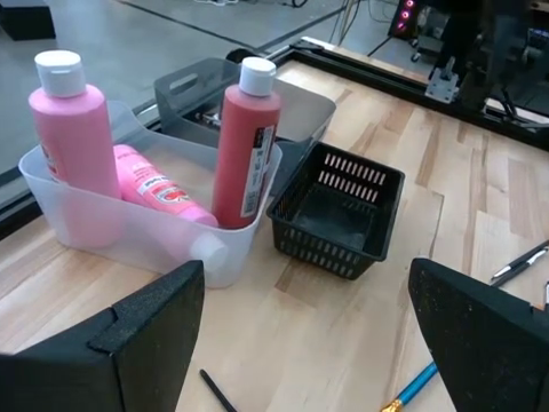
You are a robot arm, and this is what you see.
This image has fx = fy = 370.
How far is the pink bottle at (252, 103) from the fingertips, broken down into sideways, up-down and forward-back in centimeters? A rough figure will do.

3 cm to the left, 3 cm up and 21 cm forward in the hand's frame.

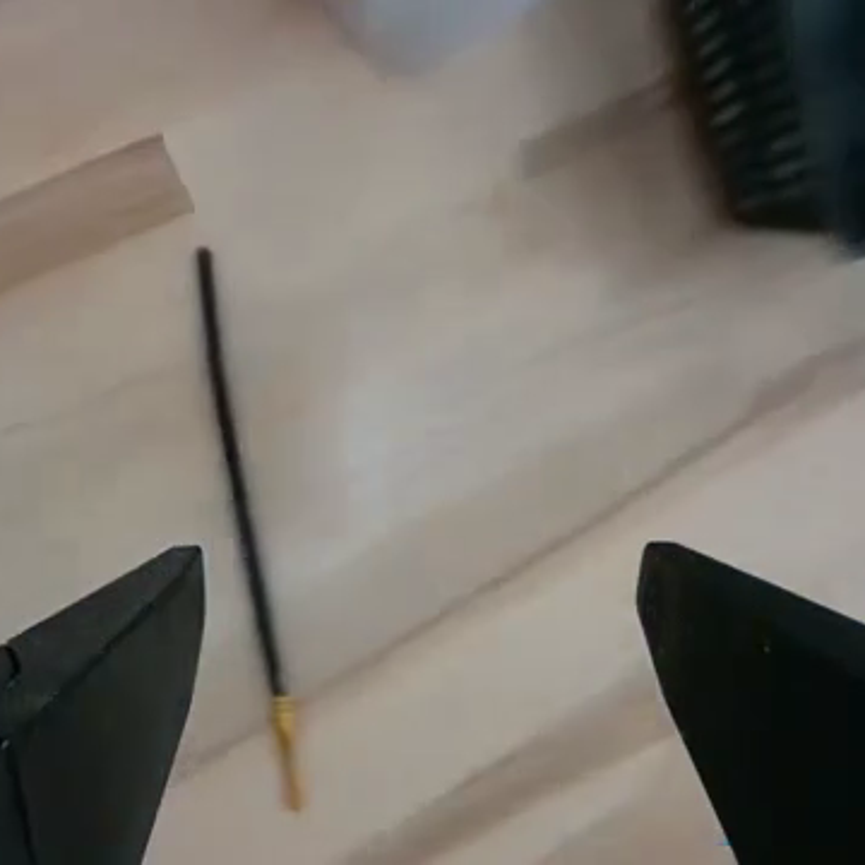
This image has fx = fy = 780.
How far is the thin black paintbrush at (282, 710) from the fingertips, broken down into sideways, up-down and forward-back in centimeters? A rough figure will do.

3 cm to the left, 10 cm down and 9 cm forward in the hand's frame.

